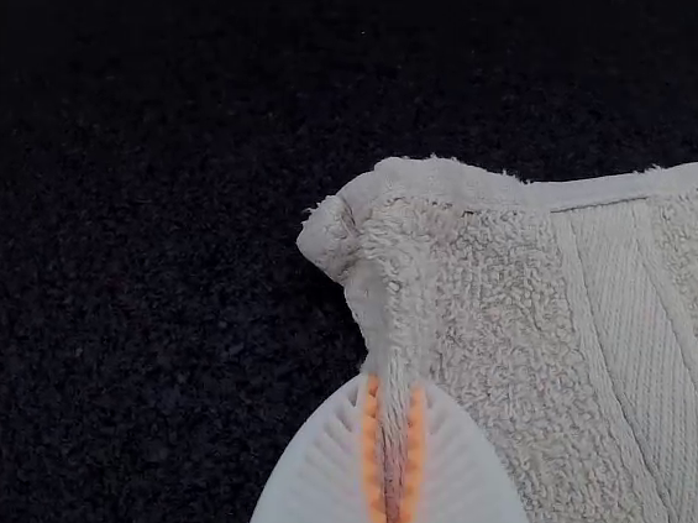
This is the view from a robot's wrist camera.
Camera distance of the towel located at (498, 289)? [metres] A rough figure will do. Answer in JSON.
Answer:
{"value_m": 0.13}
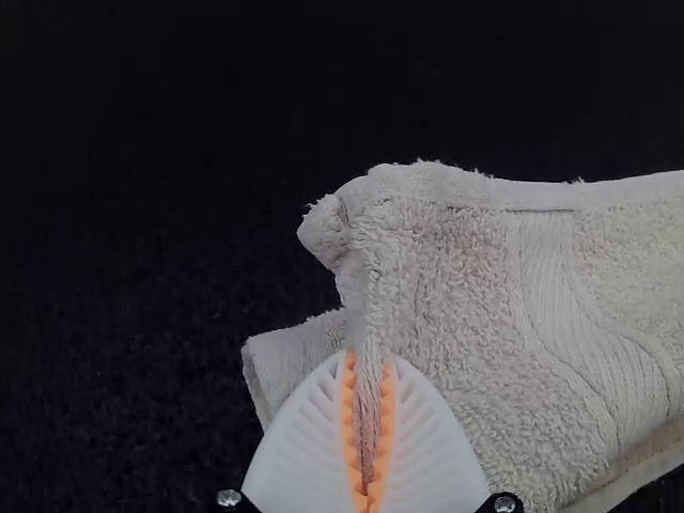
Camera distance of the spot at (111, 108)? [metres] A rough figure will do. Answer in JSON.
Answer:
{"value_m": 0.24}
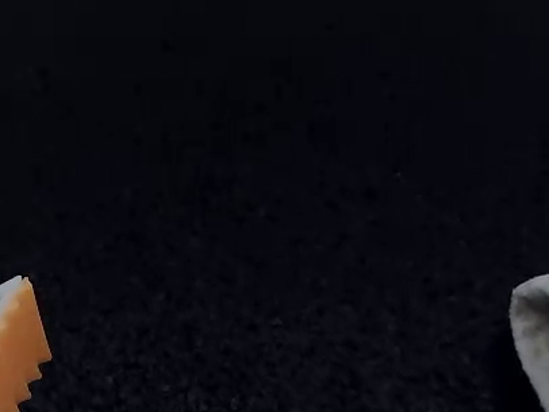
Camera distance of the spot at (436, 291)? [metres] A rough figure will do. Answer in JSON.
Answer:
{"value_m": 0.21}
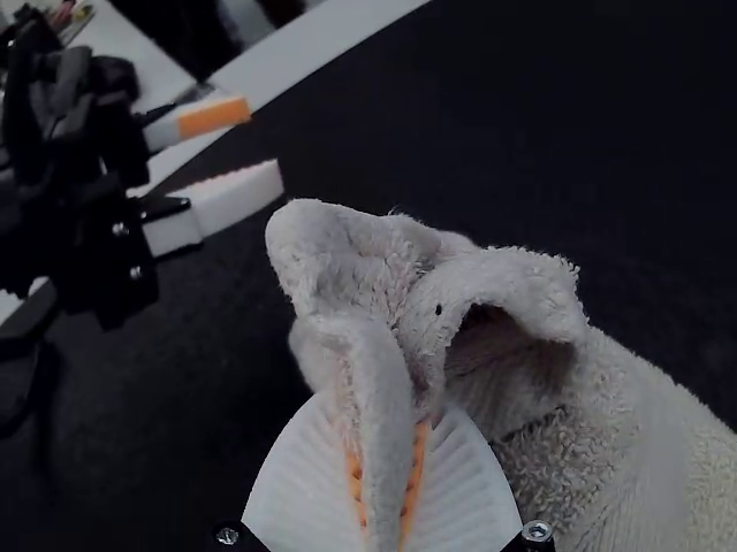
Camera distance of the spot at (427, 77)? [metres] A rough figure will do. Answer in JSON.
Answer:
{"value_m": 0.41}
